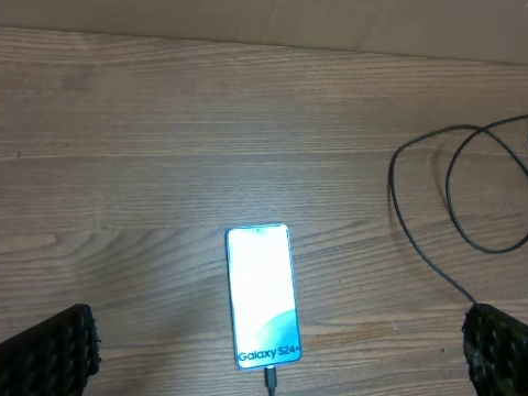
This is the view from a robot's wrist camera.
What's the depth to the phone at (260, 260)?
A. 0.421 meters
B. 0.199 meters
A.
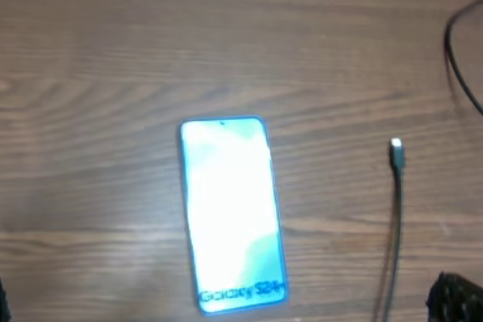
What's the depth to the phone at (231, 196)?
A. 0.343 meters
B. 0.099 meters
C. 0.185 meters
A.
